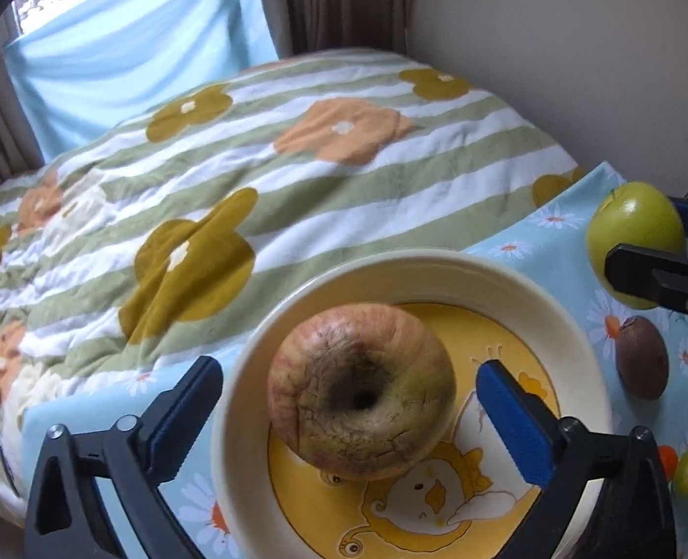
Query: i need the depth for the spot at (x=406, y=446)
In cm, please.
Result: 8.7 centimetres
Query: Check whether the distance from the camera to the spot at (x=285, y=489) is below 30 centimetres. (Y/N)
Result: Y
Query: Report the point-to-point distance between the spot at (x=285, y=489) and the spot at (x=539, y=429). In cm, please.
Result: 11.9 centimetres
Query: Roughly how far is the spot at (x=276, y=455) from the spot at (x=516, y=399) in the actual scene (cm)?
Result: 11.5 centimetres
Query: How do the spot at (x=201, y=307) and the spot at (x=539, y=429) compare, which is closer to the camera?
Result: The spot at (x=539, y=429)
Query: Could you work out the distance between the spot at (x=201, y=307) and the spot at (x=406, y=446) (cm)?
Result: 36.0 centimetres
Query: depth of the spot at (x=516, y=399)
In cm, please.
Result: 7.6 centimetres
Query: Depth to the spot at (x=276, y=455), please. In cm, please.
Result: 13.0 centimetres
